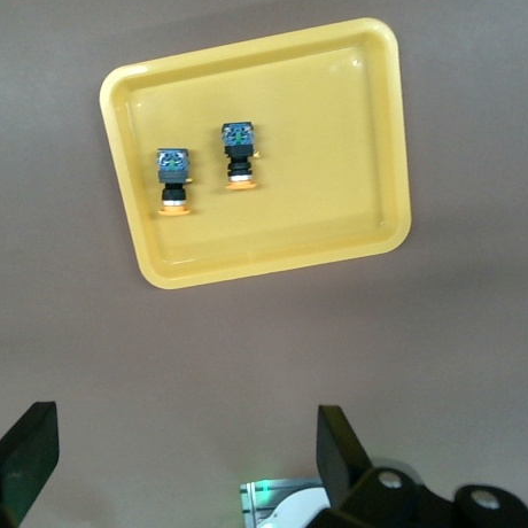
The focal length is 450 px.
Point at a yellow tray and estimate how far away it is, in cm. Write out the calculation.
Pixel: (317, 88)
Edges: (119, 181), (402, 130)
Span in pixels = sqrt((402 - 119)^2 + (181 - 130)^2) = 288 px
Physical span ≈ 33.5 cm
Distance from the camera = focal length * physical span / span in pixels = 450 * 33.5 / 288 = 52.3 cm
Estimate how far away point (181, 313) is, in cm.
59.5
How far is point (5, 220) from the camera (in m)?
0.56
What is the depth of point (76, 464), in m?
0.66
